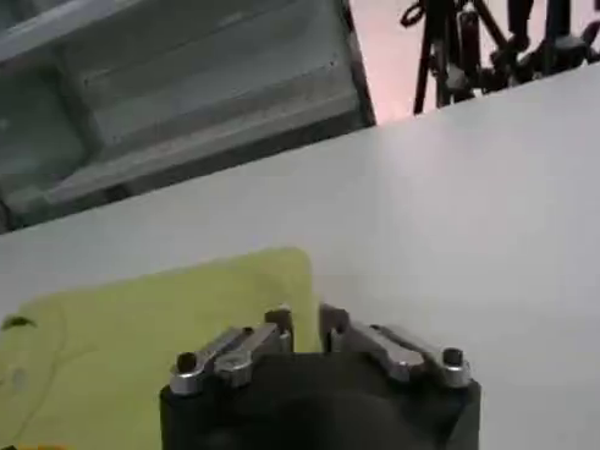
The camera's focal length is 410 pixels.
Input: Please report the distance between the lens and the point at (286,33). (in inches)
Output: Around 47.4 inches.
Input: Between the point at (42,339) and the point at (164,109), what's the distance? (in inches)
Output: Around 45.1 inches.
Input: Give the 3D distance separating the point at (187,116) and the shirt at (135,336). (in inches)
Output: Around 44.2 inches.
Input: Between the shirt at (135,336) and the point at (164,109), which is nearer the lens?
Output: The shirt at (135,336).
